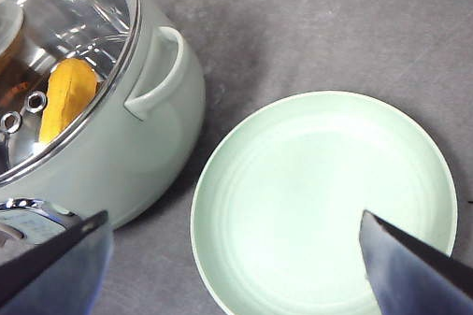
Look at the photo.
the plate seen at column 322, row 217 along-axis offset from fingertips (inches): 7
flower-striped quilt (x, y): No flower-striped quilt visible
